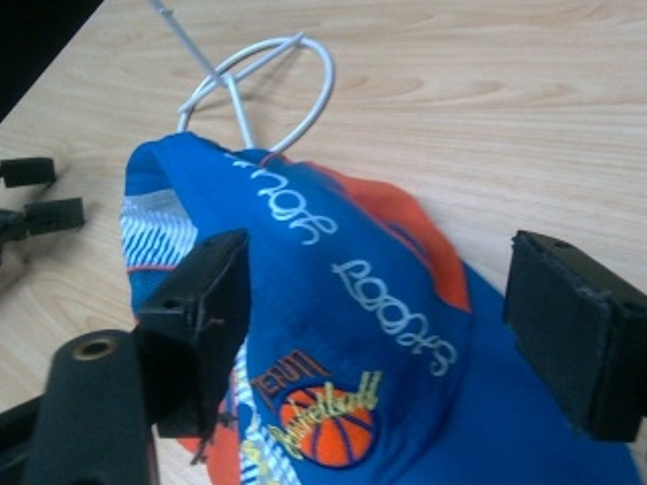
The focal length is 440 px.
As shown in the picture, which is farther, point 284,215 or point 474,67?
point 474,67

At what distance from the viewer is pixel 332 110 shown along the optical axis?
306 mm

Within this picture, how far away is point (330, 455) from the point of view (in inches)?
5.60

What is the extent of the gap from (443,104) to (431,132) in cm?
2.2

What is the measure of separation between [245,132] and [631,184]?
23.2 cm

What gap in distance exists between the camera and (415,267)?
15.6cm

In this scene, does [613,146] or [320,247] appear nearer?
[320,247]

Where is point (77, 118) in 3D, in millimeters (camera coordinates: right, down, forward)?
(-255, -129, 461)

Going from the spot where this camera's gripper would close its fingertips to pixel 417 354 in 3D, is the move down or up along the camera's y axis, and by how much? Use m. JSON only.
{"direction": "down", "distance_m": 0.031}

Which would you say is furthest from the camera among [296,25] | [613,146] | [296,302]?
[296,25]

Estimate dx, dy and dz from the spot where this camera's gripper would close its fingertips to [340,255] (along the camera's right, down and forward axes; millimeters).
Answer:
(-6, -2, 28)

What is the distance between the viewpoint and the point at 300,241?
5.41 inches

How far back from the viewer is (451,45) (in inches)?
11.35

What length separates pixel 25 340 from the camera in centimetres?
32.4

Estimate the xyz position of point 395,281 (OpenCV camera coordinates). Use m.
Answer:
(0.024, 0.013, 0.147)

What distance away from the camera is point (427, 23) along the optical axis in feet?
1.01

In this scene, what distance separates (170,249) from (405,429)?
153 millimetres

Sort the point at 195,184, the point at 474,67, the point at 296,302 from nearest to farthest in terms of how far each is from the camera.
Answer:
the point at 296,302 → the point at 195,184 → the point at 474,67

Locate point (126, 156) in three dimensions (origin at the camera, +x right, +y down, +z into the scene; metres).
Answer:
(-0.172, -0.075, 0.387)

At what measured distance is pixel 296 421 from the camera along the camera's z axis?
144mm

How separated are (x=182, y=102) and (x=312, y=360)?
0.33 meters

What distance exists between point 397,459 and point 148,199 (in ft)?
0.56

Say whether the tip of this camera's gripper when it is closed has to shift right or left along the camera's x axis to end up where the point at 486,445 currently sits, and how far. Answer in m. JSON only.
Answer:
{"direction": "right", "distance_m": 0.044}

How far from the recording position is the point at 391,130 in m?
0.28

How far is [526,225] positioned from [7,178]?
42.5 centimetres

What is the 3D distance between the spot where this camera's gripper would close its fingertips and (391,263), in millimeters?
38

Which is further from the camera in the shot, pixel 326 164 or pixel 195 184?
pixel 326 164
